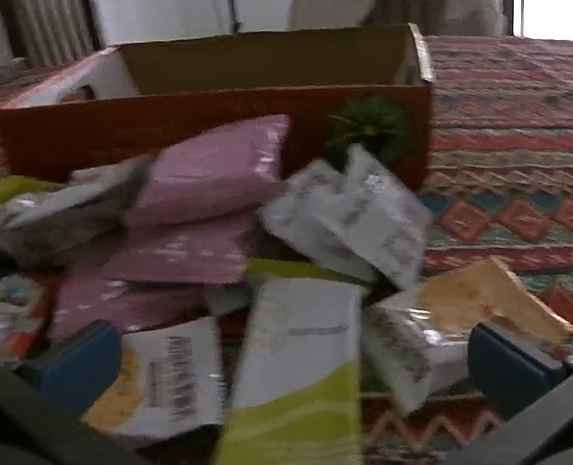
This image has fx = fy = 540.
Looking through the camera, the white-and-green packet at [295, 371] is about 187 millimeters away.
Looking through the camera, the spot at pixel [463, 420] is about 173 millimeters away.
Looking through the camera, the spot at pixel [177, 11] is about 1972 millimeters away.
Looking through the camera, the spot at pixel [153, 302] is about 244 millimeters away.
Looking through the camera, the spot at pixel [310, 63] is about 532 millimeters away.
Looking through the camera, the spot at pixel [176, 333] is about 223 millimeters away.
